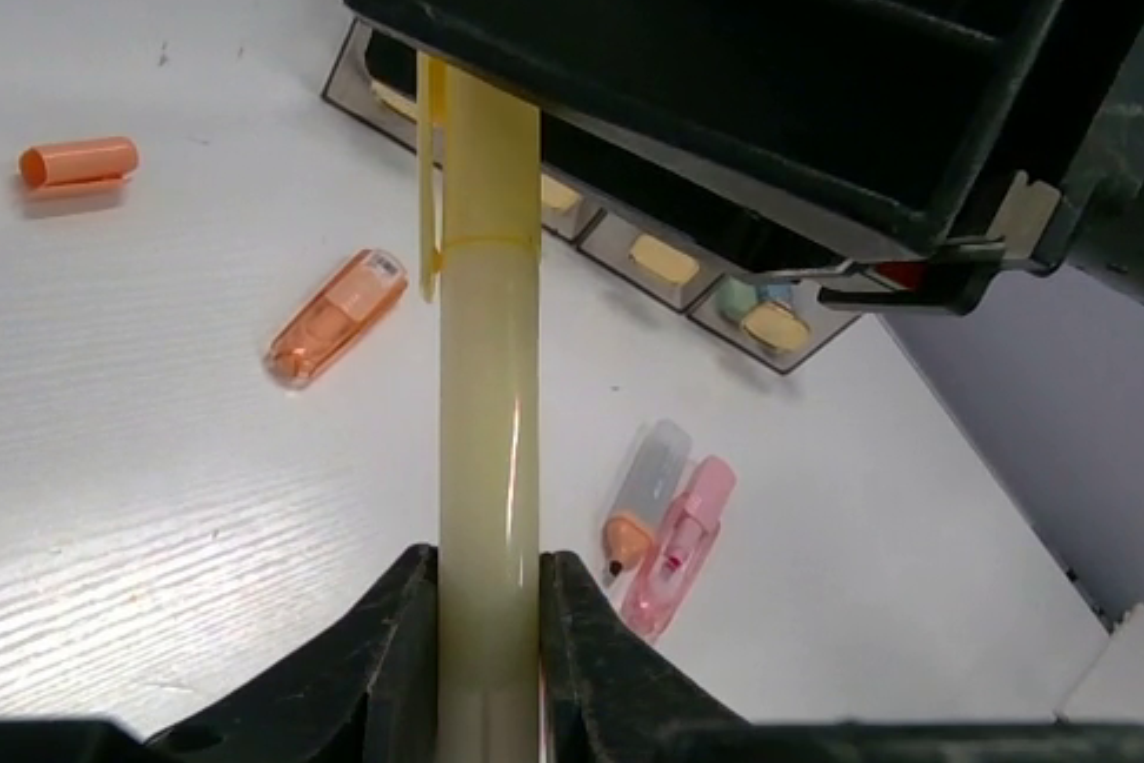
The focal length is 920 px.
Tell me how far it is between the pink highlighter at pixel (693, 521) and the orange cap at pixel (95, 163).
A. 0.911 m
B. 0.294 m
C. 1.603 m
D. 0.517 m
B
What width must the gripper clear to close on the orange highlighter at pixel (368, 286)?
0.024 m
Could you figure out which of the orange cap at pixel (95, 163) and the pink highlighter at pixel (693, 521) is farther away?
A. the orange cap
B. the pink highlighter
B
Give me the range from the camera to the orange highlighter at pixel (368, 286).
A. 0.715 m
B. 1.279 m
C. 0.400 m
C
